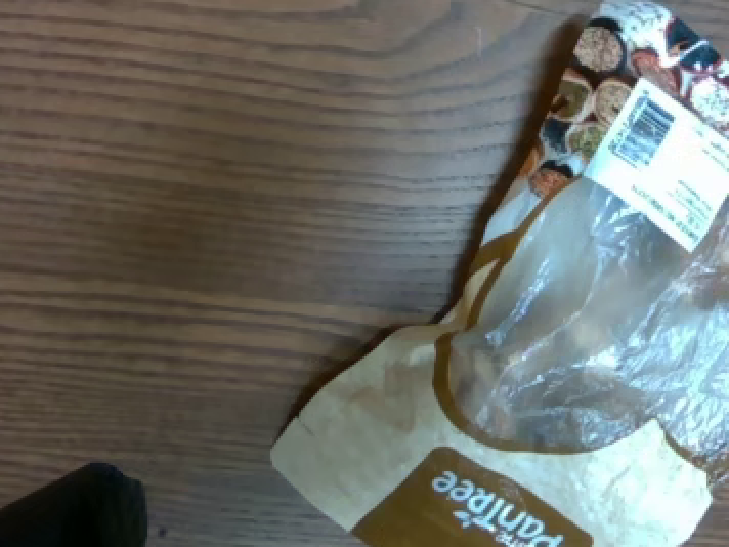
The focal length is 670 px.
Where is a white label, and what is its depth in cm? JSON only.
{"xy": [666, 162], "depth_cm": 21.6}
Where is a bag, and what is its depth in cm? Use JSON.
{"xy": [517, 449], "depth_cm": 22.1}
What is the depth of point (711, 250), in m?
0.223
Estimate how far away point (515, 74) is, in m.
0.260
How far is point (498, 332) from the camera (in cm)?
22.0
